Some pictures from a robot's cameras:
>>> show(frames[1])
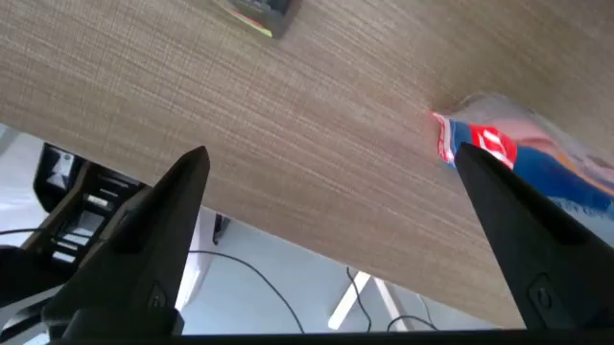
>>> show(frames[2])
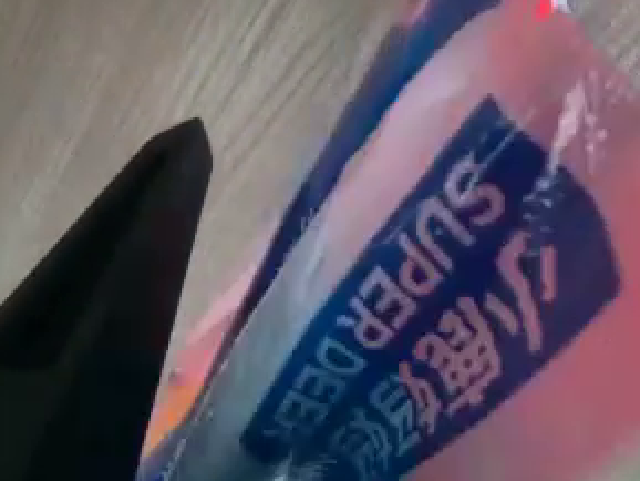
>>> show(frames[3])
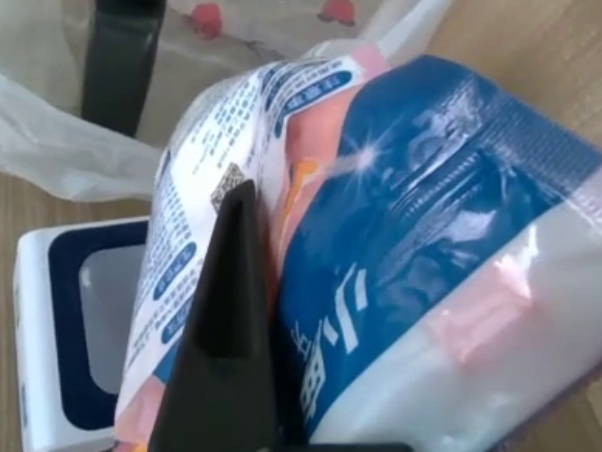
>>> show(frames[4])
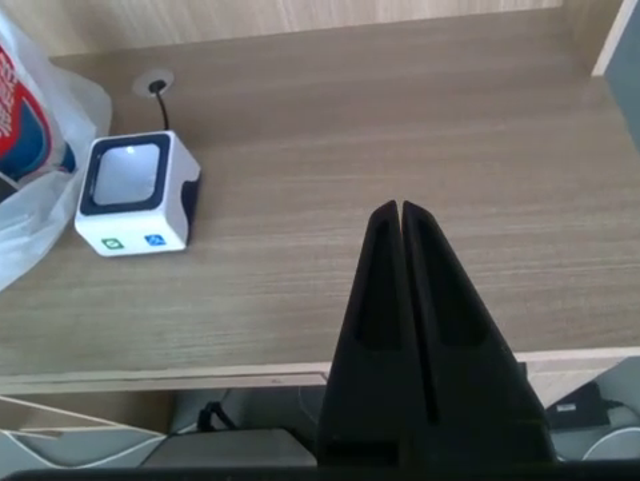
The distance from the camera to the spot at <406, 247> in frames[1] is 28 cm.
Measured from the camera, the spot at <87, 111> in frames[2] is 28 cm away.
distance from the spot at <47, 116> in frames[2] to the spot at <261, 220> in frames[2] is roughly 9 cm
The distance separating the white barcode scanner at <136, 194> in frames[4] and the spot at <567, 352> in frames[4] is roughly 43 cm.
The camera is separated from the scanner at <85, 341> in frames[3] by 19 cm.
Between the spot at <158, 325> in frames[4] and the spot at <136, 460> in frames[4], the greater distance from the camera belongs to the spot at <136, 460> in frames[4].
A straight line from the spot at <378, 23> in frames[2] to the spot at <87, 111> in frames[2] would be 12 cm long.
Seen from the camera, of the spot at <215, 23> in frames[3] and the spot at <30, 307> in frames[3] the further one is the spot at <215, 23> in frames[3].
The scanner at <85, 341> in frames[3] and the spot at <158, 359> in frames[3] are 9 cm apart.
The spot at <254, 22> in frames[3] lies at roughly 39 cm from the camera.
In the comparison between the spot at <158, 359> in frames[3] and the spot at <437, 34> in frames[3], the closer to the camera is the spot at <158, 359> in frames[3].
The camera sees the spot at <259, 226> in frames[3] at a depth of 10 cm.
